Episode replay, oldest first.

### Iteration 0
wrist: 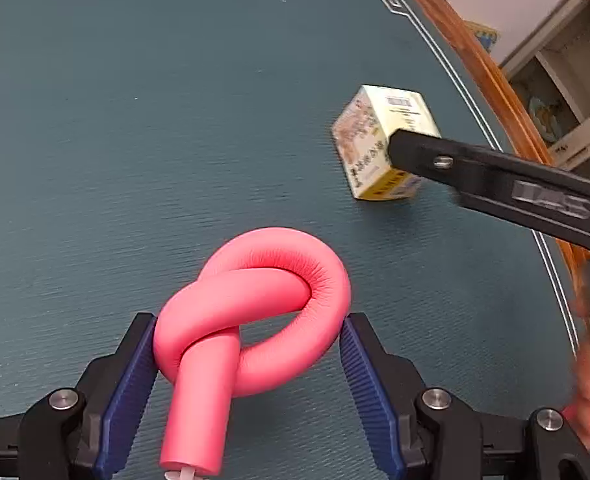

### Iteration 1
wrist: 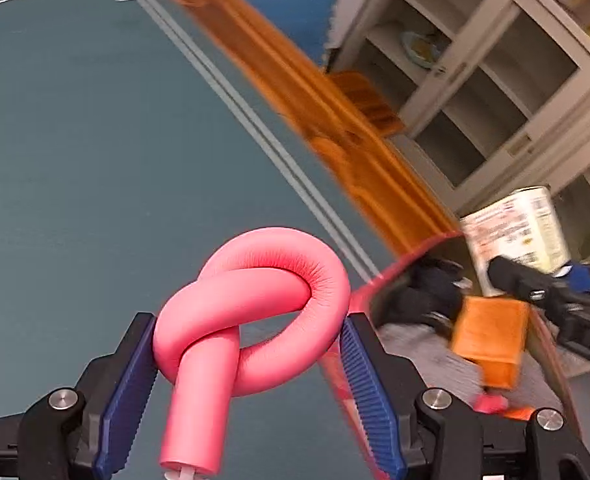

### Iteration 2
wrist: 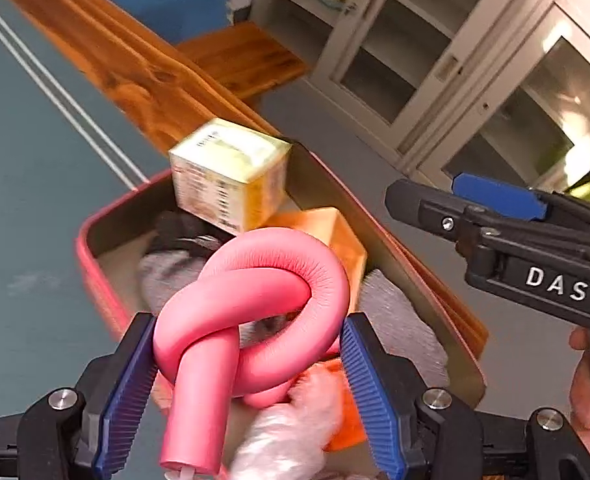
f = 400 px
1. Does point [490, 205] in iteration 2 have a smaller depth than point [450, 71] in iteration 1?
Yes.
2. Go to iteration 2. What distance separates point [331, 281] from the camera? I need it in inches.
Roughly 4.9 inches.
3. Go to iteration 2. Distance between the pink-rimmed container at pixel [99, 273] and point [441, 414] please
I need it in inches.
Roughly 7.0 inches.
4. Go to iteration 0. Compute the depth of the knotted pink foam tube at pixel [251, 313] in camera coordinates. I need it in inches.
Roughly 4.4 inches.
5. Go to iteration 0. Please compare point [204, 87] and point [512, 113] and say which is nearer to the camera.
Point [204, 87].
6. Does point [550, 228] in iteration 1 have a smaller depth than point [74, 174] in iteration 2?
Yes.
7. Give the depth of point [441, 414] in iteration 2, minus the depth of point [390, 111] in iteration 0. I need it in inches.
-5.3 inches.
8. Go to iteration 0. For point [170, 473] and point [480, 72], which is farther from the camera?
Point [480, 72].
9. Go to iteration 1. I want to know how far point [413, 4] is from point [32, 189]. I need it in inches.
Roughly 55.9 inches.
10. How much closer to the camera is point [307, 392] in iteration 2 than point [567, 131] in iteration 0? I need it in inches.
44.7 inches.
